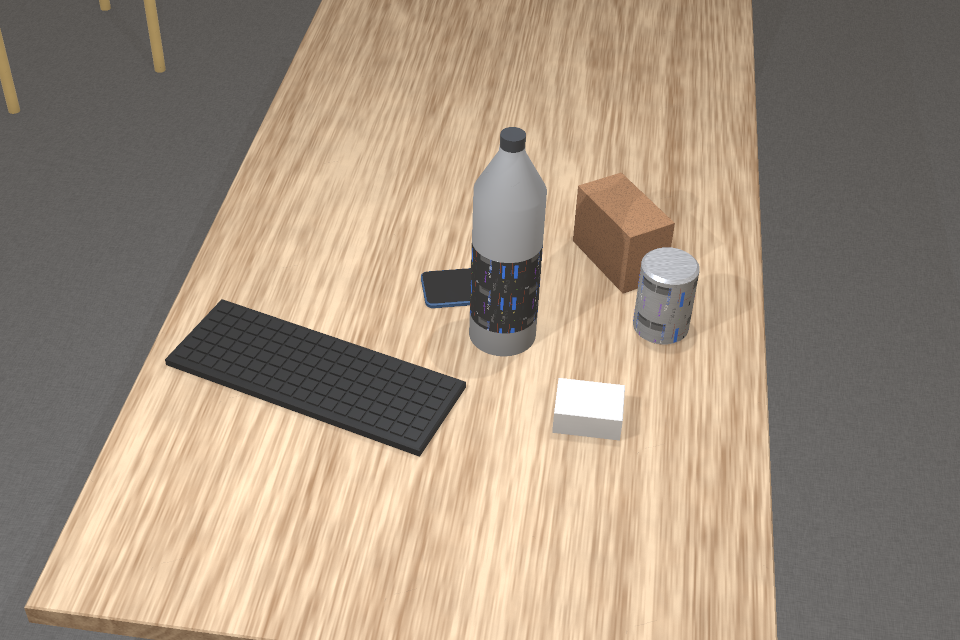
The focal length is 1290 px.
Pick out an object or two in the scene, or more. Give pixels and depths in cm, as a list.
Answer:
- can (665, 295): 162.3 cm

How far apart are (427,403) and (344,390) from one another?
10.5 centimetres

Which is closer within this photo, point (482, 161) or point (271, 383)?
point (271, 383)

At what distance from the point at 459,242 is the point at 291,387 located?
14.84 inches

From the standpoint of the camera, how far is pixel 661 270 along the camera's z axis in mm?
1624

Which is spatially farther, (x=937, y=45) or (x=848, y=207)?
(x=937, y=45)

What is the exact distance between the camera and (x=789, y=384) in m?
2.51

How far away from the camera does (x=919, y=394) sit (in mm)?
2496

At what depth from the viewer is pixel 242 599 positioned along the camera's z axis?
1365 millimetres

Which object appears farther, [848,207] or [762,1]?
[762,1]

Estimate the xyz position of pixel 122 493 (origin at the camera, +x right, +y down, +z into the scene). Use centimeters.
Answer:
(-40.9, 19.8, 146.9)

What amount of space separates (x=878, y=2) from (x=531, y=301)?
2.51m

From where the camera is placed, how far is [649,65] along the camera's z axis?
2216 mm

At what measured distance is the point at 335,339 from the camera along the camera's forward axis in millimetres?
1652

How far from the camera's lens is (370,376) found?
62.95 inches

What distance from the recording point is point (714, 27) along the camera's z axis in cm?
232.3

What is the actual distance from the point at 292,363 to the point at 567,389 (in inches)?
13.63

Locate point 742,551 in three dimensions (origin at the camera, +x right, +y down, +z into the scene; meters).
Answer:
(0.292, 0.258, 1.432)
